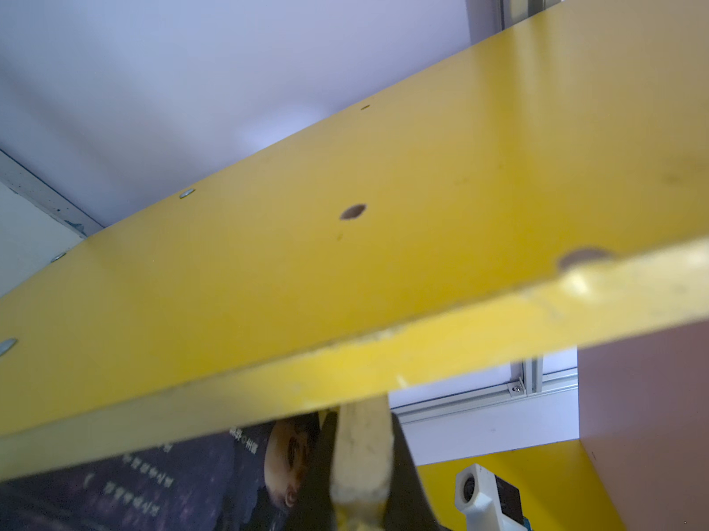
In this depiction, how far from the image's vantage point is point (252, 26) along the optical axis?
0.202 metres

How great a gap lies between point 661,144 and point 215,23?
0.249 m

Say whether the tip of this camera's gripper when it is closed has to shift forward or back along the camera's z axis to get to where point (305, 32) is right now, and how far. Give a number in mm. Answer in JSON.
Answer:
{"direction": "forward", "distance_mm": 110}

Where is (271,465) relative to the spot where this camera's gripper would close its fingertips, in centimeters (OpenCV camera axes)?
(-4.6, 4.9, 6.6)

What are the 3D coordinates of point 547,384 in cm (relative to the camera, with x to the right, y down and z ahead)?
(39.7, 22.8, 60.2)

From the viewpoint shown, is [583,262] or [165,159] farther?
[165,159]

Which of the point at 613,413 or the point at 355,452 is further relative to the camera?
the point at 613,413

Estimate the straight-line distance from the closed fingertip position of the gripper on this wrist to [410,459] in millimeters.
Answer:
25

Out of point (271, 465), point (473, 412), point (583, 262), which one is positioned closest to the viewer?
point (583, 262)

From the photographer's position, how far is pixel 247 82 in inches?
8.90

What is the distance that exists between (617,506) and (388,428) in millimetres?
473

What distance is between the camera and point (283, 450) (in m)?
0.172

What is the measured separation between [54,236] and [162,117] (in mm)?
131

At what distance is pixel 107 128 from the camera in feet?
0.811

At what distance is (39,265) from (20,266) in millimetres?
12

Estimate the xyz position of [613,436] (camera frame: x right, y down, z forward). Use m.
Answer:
(0.267, 0.164, 0.300)

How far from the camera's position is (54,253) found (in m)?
0.252

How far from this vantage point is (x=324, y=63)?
21.8 cm

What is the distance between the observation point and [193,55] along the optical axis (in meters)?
0.213

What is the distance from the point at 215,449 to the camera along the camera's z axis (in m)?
0.131

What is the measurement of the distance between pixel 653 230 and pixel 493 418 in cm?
71.7

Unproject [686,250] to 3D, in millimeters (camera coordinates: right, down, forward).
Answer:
(34, -1, 29)

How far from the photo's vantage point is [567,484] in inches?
15.42

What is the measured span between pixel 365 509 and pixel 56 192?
367mm

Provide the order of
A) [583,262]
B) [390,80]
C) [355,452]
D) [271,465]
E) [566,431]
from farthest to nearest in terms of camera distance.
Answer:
[566,431] → [390,80] → [271,465] → [355,452] → [583,262]

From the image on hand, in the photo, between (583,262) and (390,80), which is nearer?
(583,262)

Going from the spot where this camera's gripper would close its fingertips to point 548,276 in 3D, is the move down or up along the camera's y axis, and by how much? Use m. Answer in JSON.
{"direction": "up", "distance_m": 0.049}
